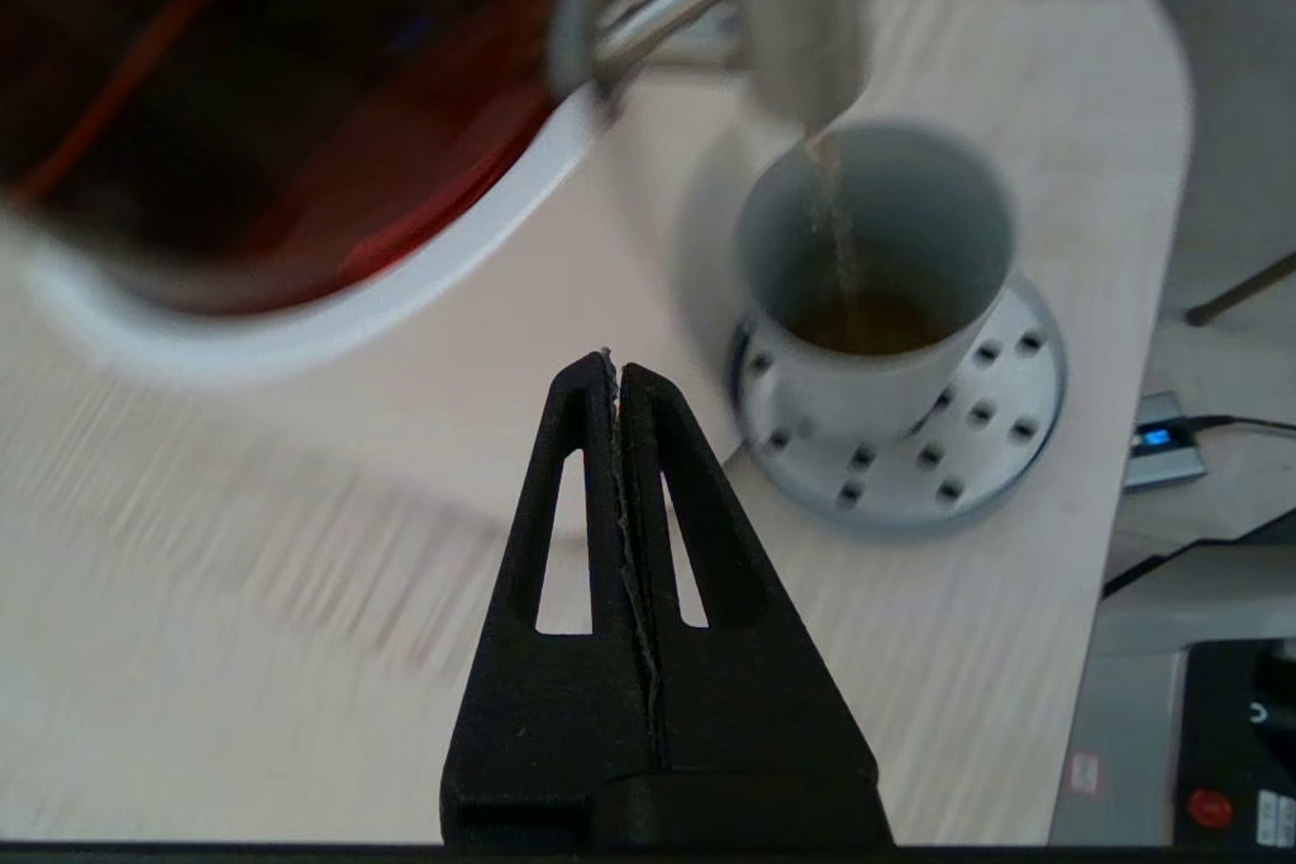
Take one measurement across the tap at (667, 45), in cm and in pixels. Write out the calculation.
Actual size ≈ 6.4 cm
Endpoints: (549, 45), (867, 45)
Size in pixels = 867 − 549 = 318 px
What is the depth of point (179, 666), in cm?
46.4
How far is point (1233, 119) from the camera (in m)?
1.024
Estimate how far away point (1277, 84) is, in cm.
101.8
